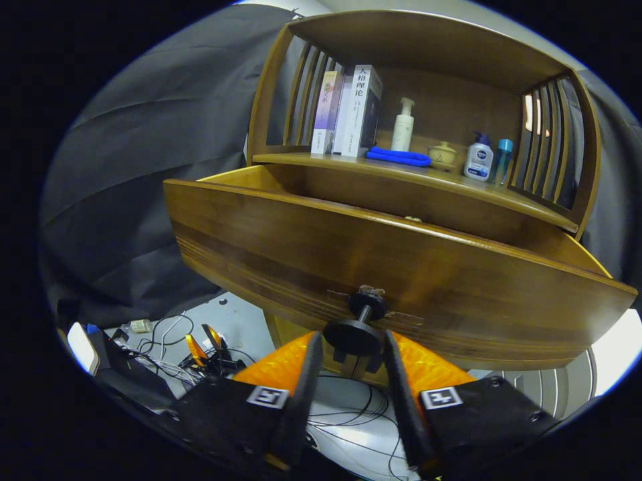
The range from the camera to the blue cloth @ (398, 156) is 0.392 metres.
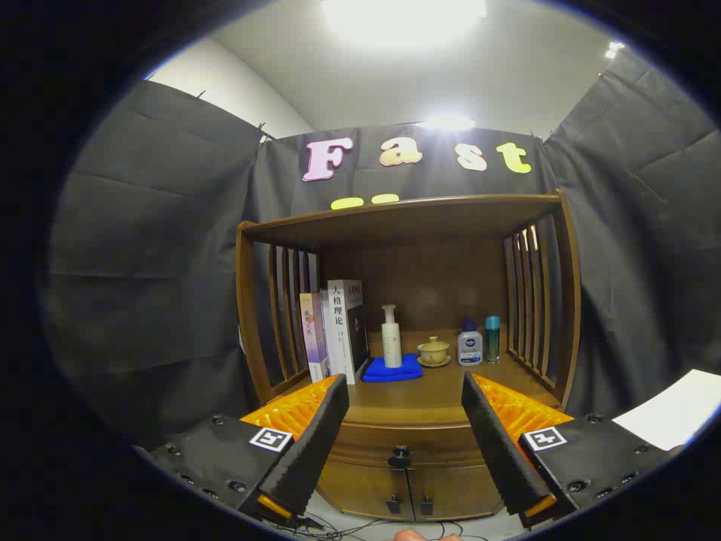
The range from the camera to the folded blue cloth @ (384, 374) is 0.491 metres.
